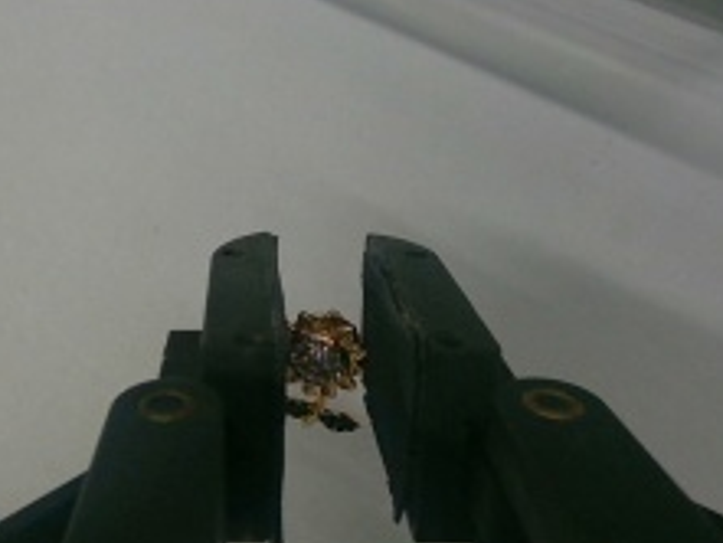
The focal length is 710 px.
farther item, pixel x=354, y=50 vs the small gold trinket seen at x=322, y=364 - pixel x=354, y=50
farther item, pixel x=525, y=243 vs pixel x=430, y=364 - pixel x=525, y=243
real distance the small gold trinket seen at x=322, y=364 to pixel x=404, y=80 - 0.077 m
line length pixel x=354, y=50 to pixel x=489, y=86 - 0.029 m
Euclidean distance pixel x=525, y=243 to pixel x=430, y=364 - 0.072 m
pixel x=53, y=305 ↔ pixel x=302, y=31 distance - 0.084 m
